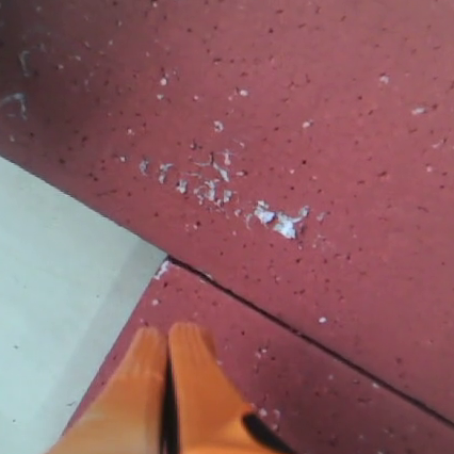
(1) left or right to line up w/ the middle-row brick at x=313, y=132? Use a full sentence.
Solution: In this image, the middle-row brick at x=313, y=132 sits on the gripper's right.
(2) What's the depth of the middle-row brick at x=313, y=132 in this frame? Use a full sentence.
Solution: The middle-row brick at x=313, y=132 lies at roughly 16.2 cm from the camera.
